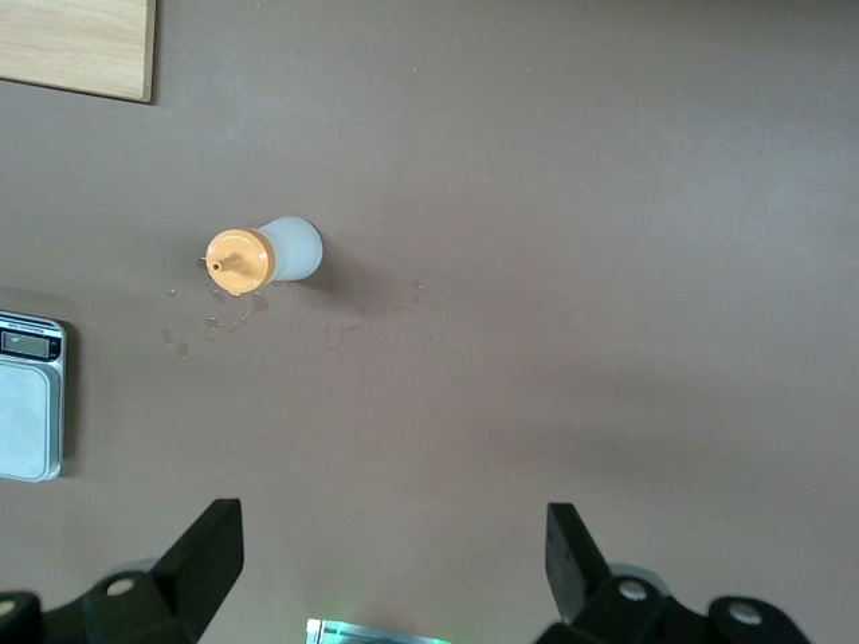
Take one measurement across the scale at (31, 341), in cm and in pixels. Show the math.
Actual span ≈ 19.7 cm
Edges: (33, 317), (33, 480)
Apparent span = 480 − 317 = 163 px
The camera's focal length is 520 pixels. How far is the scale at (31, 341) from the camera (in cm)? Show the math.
Depth = focal length × actual span ÷ apparent span = 520 × 19.7 ÷ 163 = 62.8 cm
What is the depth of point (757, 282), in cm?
58.0
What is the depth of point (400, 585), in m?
0.673
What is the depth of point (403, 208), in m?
0.575
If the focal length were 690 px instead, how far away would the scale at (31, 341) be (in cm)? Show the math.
Depth = focal length × actual span ÷ apparent span = 690 × 19.7 ÷ 163 = 83.4 cm
